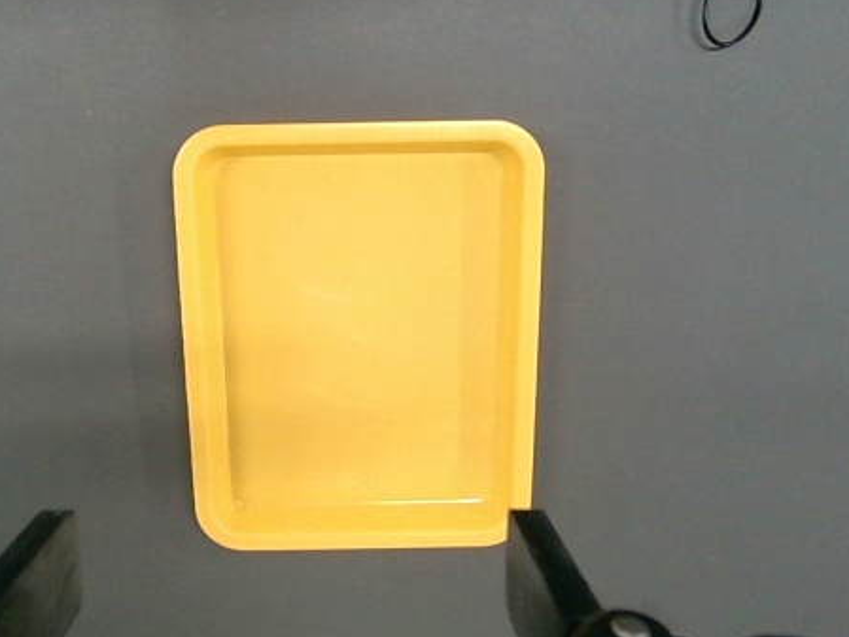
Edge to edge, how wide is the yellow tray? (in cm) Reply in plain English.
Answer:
The real-world width of the yellow tray is close to 26 cm.
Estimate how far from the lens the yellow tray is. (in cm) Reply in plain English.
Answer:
Measured from the camera, the yellow tray is 56 cm away.
